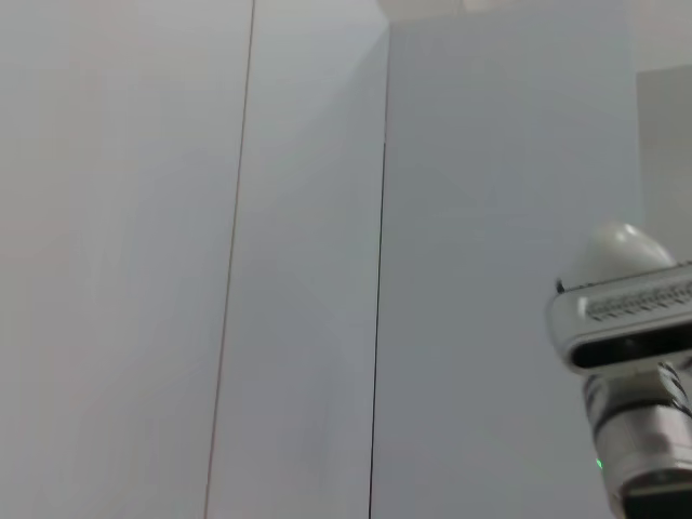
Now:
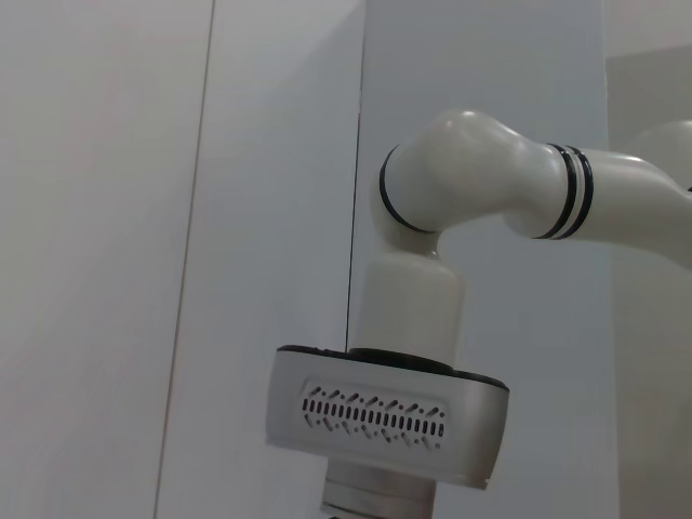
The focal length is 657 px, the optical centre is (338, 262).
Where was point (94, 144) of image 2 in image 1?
[139, 199]
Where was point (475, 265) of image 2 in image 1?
[506, 302]
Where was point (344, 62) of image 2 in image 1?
[369, 92]
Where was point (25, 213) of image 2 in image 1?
[73, 278]
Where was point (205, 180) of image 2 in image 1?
[243, 225]
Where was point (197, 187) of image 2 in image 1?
[235, 234]
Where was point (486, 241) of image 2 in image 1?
[517, 277]
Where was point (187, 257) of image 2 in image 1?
[226, 307]
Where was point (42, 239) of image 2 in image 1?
[89, 303]
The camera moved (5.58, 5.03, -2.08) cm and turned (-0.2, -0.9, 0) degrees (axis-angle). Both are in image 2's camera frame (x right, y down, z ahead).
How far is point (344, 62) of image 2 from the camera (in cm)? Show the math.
In image 1: (369, 92)
Lens distortion: small
Without the rotation = (369, 92) rotated by (0.2, 0.9, 0) degrees = (379, 89)
Disparity in x = 379 - 344 = 35 px
Pixels from centre = 379 - 338 = 41 px
Depth = (focal length · move right - pixels from centre · move ahead) / disparity = (657 · 5.58 - 41 · (-2.08)) / 35 = (3666.06 - (-85.28)) / 35 = 3751.34 / 35 = 107.2 cm
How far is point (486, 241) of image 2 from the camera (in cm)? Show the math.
In image 1: (517, 277)
Lens distortion: small
Without the rotation = (517, 277) rotated by (0.2, 0.9, 0) degrees = (528, 275)
Disparity in x = 528 - 486 = 42 px
Pixels from centre = 528 - 338 = 190 px
Depth = (focal length · move right - pixels from centre · move ahead) / disparity = (657 · 5.58 - 190 · (-2.08)) / 42 = (3666.06 - (-395.2)) / 42 = 4061.26 / 42 = 96.7 cm
